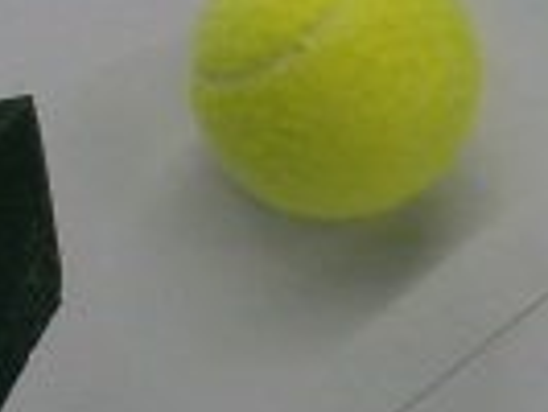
### the depth at the point at x=323, y=109? Give it in centimetres.
about 17.9 cm

### Give me the range from the camera to the point at x=480, y=409. Give it in centimetres.
about 19.8 cm

### Please tell me the depth of the point at x=191, y=232 as seen from the camera. Give it in centimetres.
about 22.4 cm

### Tell me if the point at x=537, y=273 is nearer to the camera than 9.2 cm. (yes/no)
no

